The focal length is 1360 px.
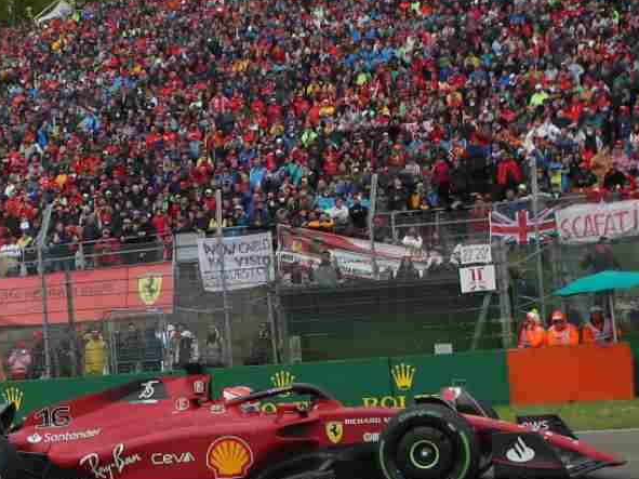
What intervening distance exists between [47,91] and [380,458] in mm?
30135

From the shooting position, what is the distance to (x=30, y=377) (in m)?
21.8

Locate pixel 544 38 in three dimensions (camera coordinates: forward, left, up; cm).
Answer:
(3121, -513, 460)

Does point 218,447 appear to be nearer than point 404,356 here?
Yes

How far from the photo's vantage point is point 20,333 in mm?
22119

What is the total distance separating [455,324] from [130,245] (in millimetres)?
5492

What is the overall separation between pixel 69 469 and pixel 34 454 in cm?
39

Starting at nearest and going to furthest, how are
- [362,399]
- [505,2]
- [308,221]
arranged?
[362,399], [308,221], [505,2]

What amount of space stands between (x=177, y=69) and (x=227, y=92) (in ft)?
10.2

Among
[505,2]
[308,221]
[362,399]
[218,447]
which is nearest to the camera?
[218,447]

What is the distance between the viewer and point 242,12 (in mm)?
38862

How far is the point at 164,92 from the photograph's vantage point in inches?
1412

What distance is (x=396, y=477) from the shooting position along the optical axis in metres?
10.7

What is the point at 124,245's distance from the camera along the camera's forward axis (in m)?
22.7

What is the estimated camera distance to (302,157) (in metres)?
30.0

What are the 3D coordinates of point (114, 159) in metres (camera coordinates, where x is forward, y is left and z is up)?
(33.39, 5.10, 1.98)

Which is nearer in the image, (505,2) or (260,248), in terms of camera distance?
(260,248)

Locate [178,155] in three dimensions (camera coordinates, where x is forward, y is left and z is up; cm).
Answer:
(3213, 334, 201)

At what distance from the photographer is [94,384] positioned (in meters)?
20.0

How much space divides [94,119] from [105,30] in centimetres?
685

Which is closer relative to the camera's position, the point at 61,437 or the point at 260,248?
the point at 61,437

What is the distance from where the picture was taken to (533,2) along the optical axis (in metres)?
32.9

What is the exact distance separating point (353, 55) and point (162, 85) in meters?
5.97
